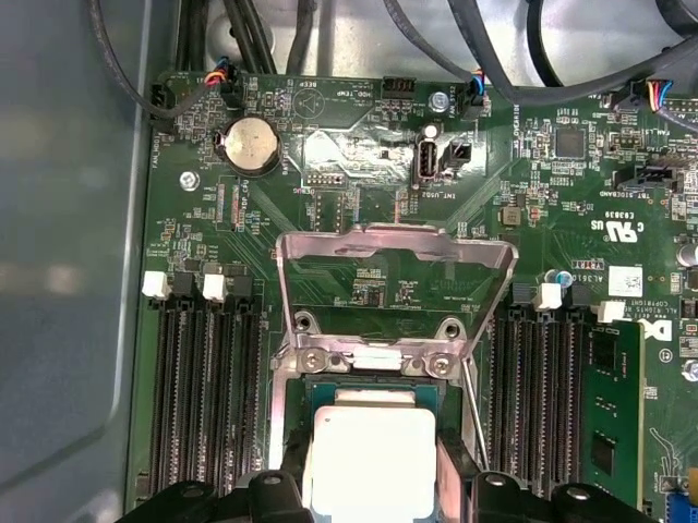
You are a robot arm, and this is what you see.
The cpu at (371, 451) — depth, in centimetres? 15cm
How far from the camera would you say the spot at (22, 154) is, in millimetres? 104mm
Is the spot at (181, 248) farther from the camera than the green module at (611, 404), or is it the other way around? The spot at (181, 248)
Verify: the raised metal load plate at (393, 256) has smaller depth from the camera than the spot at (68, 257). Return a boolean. False
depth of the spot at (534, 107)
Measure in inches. 7in
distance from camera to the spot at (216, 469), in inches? 6in
